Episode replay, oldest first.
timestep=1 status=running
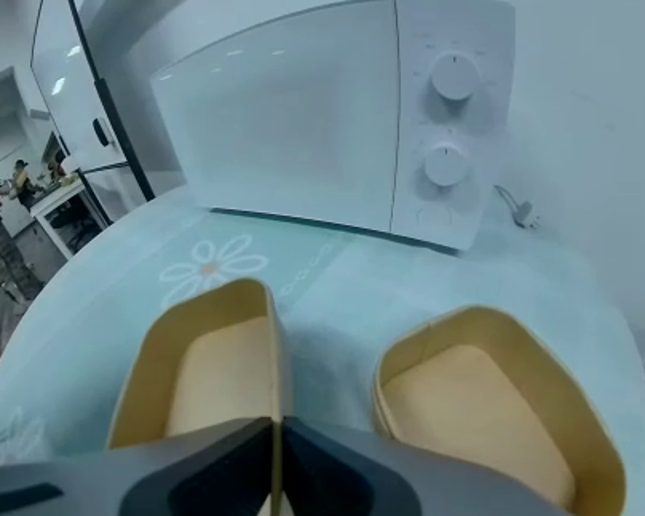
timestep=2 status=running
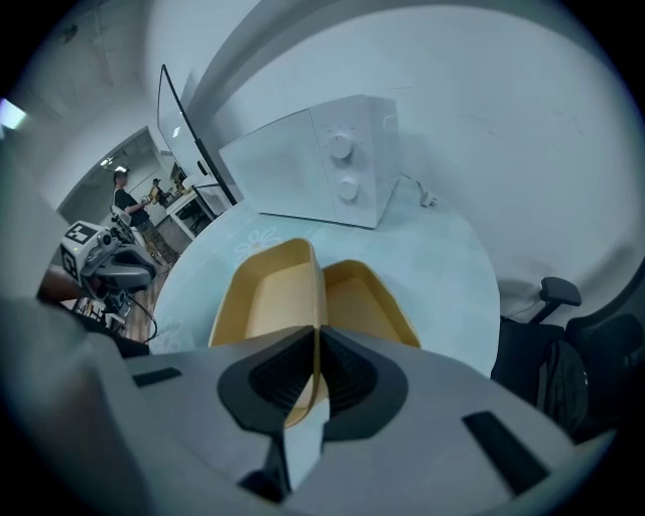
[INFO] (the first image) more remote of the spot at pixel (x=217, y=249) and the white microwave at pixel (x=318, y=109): the spot at pixel (x=217, y=249)
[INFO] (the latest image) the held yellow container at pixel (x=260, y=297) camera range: 0.179m
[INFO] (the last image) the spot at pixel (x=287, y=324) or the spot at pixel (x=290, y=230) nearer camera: the spot at pixel (x=287, y=324)
